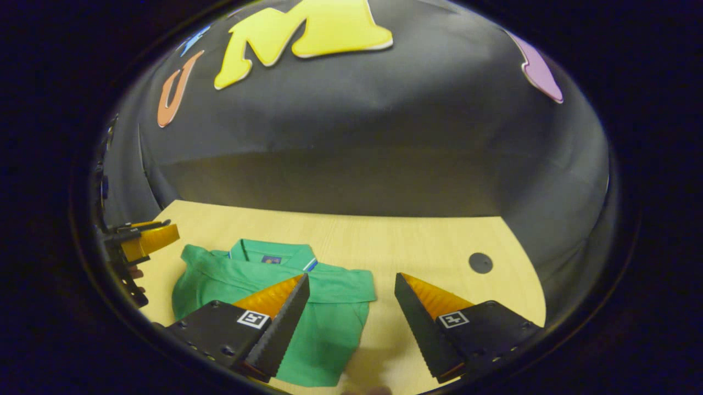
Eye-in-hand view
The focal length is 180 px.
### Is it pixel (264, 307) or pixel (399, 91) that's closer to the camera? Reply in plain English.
Closer: pixel (264, 307)

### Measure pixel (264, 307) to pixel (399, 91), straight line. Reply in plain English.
approx 0.279 m

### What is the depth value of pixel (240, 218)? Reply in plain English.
About 0.366 m.

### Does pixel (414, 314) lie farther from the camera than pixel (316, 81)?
no

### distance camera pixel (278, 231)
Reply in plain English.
I'd say 0.332 m.

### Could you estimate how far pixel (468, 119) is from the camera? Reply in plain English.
The depth is 0.182 m.

